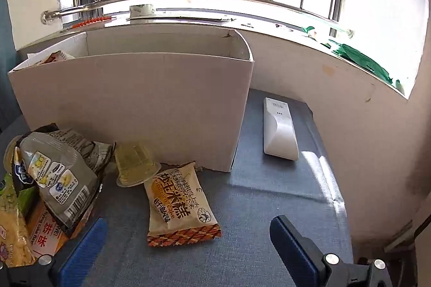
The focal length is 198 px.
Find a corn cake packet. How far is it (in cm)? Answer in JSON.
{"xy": [179, 206], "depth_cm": 15.8}
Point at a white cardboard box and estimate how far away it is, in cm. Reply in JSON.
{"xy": [133, 107], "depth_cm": 16.7}
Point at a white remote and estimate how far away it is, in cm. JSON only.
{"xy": [280, 129], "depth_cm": 22.5}
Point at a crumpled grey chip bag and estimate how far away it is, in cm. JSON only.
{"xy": [59, 170], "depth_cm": 13.4}
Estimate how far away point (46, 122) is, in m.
0.200
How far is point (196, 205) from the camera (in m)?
0.161
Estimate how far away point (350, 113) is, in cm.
32.6
